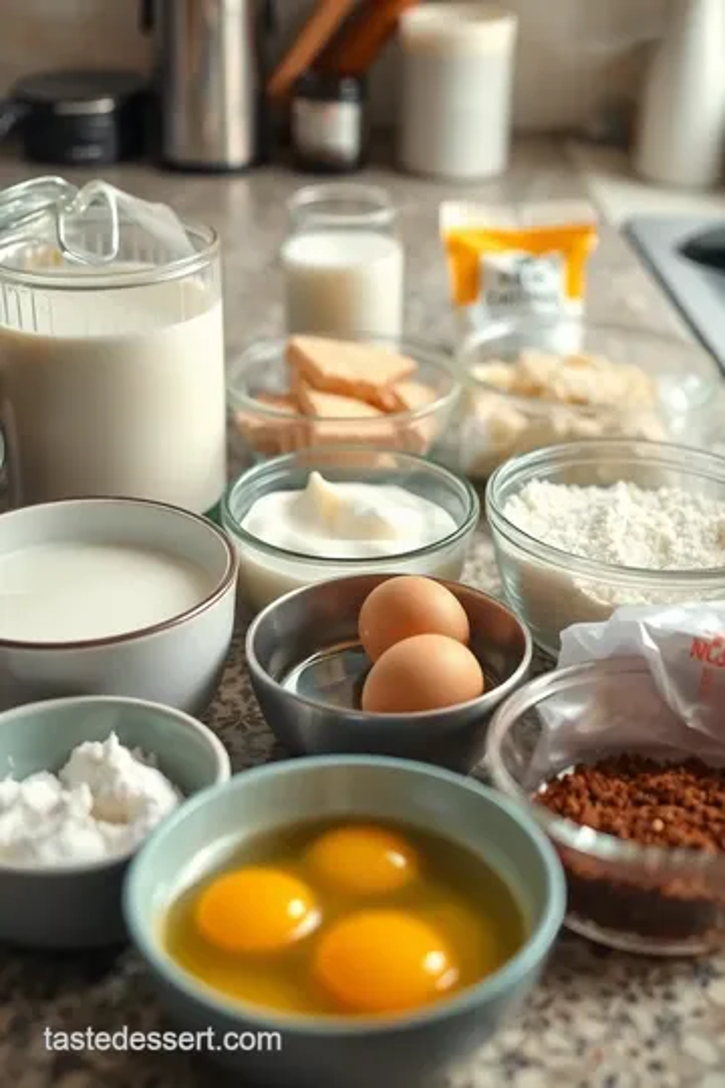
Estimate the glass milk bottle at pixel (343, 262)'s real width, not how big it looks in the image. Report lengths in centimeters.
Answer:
The real-world width of the glass milk bottle at pixel (343, 262) is close to 7.8cm.
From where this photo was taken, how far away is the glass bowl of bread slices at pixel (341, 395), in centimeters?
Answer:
The range from the camera to the glass bowl of bread slices at pixel (341, 395) is 126.3cm.
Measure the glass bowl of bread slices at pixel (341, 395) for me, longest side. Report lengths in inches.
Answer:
The true length of the glass bowl of bread slices at pixel (341, 395), not its pixel size, is 5.4in.
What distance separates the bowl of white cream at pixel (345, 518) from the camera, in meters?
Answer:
The bowl of white cream at pixel (345, 518) has a depth from the camera of 1.124m.
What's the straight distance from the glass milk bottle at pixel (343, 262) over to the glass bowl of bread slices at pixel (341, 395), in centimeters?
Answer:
The straight-line distance between the glass milk bottle at pixel (343, 262) and the glass bowl of bread slices at pixel (341, 395) is 17.9cm.
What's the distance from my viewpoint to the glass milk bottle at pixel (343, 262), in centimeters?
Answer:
The range from the camera to the glass milk bottle at pixel (343, 262) is 141.2cm.
